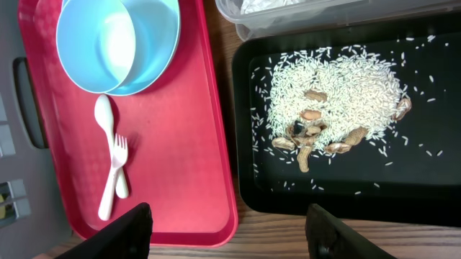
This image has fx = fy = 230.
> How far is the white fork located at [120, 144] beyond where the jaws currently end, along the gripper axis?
8.8 in.
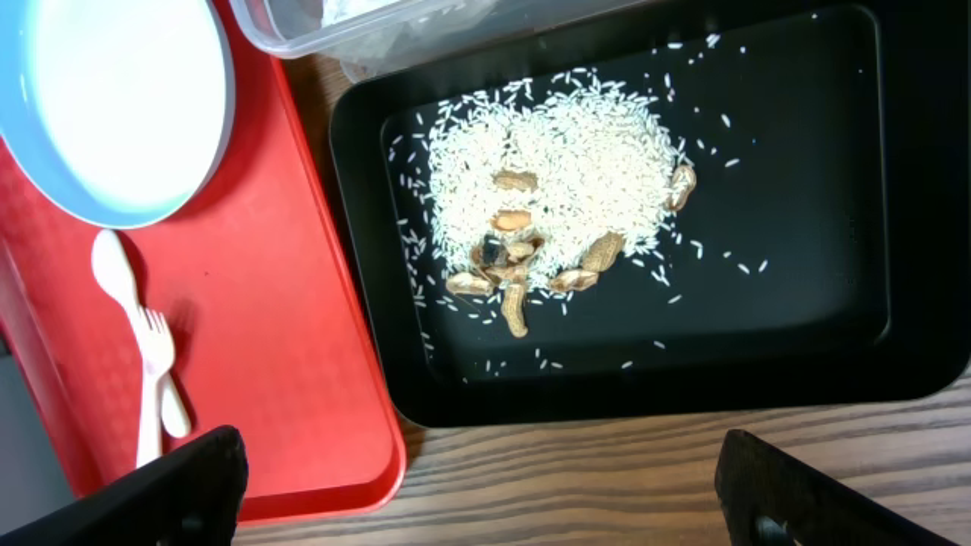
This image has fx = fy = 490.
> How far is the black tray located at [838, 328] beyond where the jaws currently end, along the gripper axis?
5.6 in.
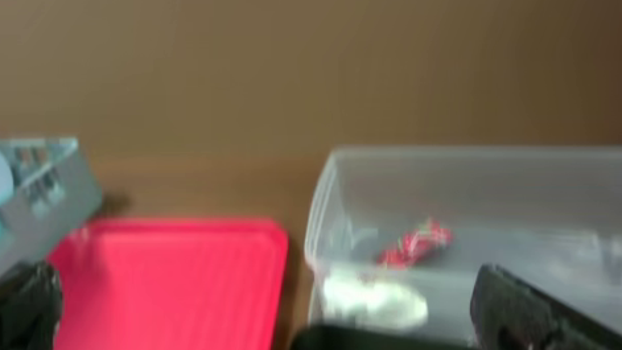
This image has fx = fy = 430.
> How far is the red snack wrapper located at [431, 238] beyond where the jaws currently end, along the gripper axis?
11.5 in.
